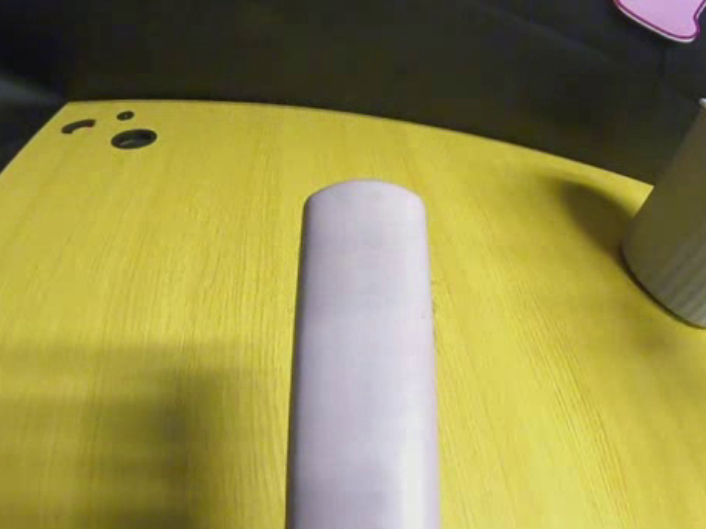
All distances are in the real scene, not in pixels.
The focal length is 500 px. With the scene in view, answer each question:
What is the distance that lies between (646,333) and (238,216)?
422 mm

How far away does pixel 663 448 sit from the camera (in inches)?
12.91

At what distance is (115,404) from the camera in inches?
10.69

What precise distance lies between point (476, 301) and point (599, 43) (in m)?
0.434

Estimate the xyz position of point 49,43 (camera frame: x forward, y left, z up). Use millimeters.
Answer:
(488, 379, 353)

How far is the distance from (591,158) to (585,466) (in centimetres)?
59.5

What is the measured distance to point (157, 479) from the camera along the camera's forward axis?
24.0 cm

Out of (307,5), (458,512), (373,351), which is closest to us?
(373,351)

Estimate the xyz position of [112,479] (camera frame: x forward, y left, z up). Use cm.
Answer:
(23.2, 14.1, -13.3)

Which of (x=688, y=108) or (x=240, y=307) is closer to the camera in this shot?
(x=240, y=307)

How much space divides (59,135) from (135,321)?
1.204 feet

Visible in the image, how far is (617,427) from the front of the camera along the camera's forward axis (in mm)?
337

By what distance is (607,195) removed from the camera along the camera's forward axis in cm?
67.8

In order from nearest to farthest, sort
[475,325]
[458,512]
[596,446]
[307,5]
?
[458,512] → [596,446] → [475,325] → [307,5]

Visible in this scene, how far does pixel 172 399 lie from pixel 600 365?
0.351m

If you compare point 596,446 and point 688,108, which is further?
point 688,108

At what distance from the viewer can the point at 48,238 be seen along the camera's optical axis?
37.6 cm

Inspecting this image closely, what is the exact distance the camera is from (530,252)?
0.497 meters

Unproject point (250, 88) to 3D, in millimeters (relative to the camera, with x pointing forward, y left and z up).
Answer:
(611, 132, 273)

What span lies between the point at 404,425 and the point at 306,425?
2.4 centimetres

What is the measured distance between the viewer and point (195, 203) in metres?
0.446

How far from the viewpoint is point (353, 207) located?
0.490 ft

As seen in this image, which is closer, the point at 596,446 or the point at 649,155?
the point at 596,446
